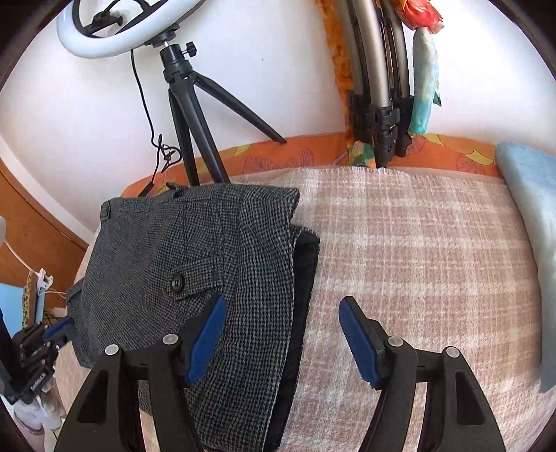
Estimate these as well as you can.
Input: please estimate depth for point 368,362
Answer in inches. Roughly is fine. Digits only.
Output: 3
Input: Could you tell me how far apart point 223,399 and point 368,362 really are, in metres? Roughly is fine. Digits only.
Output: 0.10
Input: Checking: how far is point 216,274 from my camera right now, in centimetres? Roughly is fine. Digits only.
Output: 16
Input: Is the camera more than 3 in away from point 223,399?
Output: yep
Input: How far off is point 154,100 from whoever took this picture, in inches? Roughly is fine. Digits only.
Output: 10
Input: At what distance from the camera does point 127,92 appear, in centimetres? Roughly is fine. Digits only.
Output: 23
